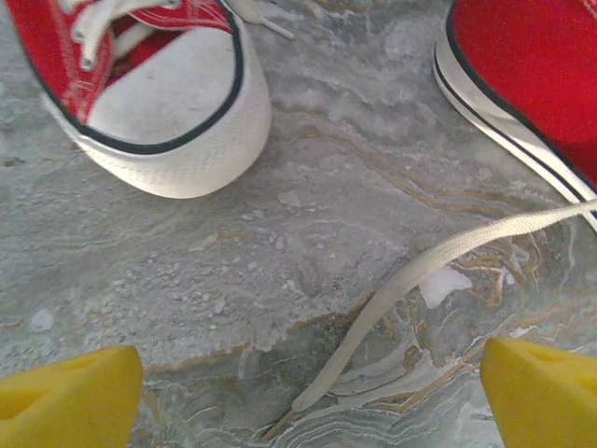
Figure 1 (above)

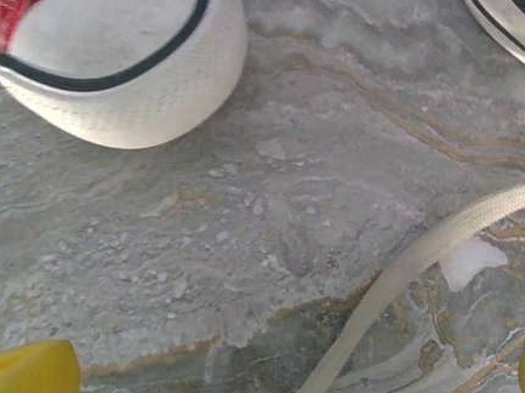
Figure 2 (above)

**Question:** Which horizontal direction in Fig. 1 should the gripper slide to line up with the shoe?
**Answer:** left

